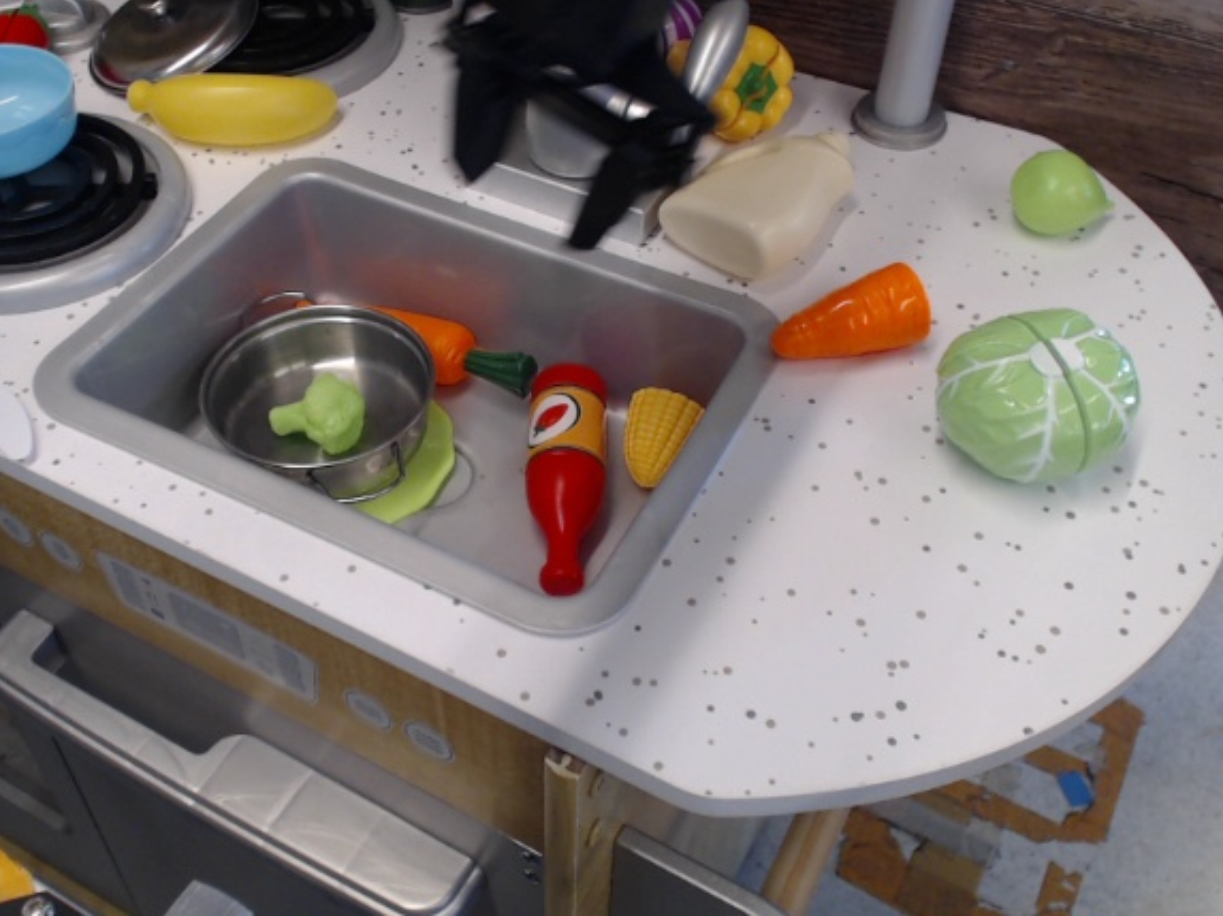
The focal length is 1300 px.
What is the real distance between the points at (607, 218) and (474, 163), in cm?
5.5
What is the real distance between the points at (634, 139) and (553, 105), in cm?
3.4
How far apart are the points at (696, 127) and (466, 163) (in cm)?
9.0
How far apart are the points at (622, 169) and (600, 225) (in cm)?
2.5
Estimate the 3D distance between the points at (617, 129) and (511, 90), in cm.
4.1
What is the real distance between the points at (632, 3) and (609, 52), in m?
0.019
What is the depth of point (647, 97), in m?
0.419
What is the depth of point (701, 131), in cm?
42.0
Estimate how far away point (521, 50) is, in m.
0.451
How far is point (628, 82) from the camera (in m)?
0.422
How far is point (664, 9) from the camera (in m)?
0.434
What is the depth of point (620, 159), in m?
0.430
